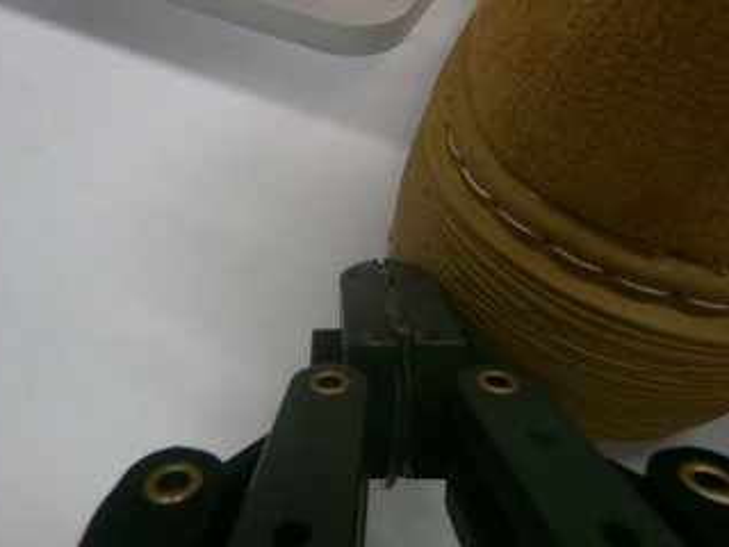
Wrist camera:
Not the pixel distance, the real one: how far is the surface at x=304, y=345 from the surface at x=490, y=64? 7.6 centimetres
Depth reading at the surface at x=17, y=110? 15.9 centimetres
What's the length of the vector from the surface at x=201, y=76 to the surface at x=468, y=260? 13.9 centimetres
